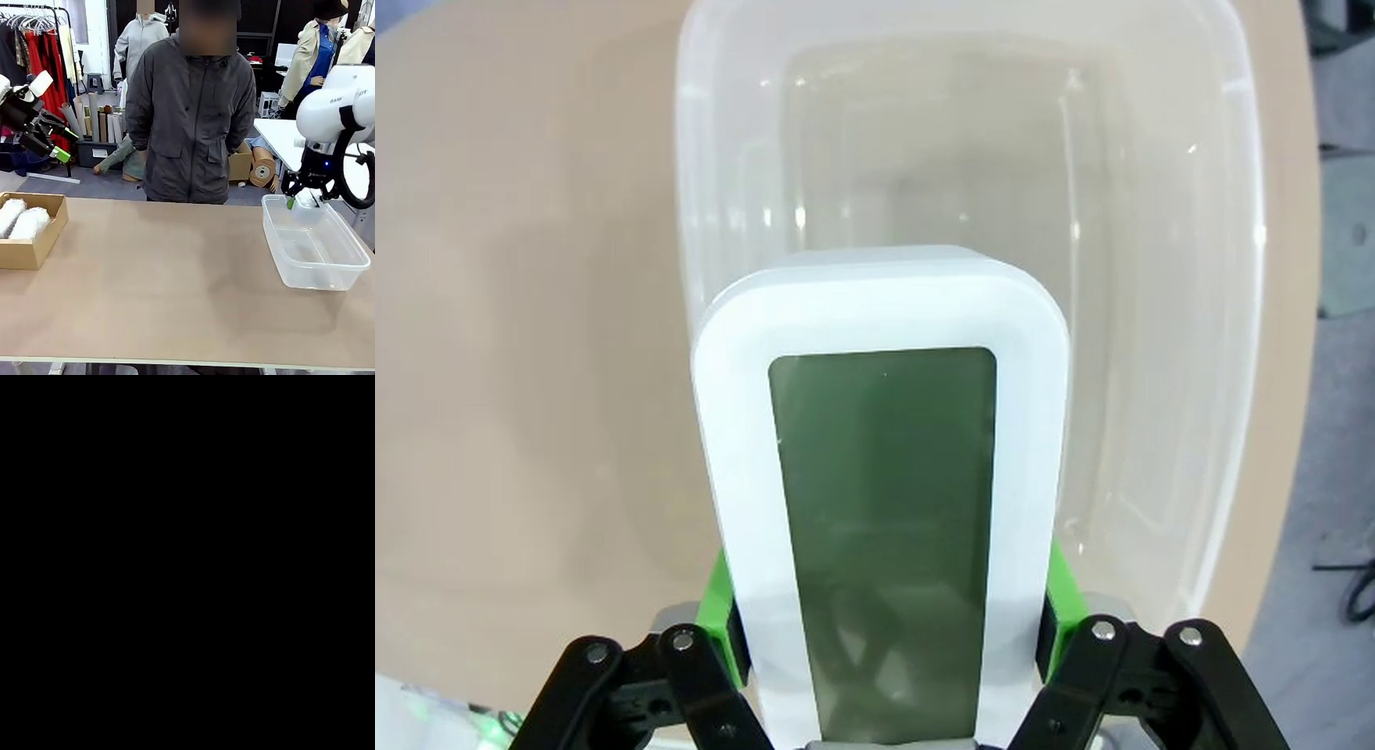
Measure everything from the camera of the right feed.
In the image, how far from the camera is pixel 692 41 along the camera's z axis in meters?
0.17

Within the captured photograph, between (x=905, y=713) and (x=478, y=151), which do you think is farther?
(x=478, y=151)

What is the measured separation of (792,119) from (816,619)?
0.797 feet

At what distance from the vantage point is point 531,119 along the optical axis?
0.906 feet

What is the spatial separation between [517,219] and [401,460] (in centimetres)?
22.8

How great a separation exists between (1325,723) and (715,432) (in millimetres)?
2898

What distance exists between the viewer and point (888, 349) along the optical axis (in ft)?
0.31

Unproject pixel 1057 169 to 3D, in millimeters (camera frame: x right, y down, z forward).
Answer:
(92, -104, 276)

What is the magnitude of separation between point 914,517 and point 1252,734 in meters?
0.07

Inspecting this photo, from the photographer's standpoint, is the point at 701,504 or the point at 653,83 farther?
the point at 701,504

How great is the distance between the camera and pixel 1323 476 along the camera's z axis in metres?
1.30

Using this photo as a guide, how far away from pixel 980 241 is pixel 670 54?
0.19 meters

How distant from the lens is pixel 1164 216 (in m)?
0.26

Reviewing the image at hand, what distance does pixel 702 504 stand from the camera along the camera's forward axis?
1.127 feet

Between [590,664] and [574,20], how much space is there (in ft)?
1.07

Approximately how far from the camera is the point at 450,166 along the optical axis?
0.28 meters

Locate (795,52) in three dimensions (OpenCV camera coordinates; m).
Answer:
(-0.041, -0.162, 0.264)

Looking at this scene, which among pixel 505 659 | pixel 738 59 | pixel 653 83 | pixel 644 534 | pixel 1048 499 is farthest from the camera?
pixel 505 659

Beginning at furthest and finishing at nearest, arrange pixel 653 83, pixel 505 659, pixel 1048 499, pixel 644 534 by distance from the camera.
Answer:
pixel 505 659 → pixel 644 534 → pixel 653 83 → pixel 1048 499

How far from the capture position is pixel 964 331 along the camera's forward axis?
0.303 ft

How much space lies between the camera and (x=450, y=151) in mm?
281

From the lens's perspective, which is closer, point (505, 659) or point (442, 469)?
point (442, 469)

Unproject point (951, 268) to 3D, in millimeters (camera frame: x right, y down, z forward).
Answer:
(12, -17, 91)
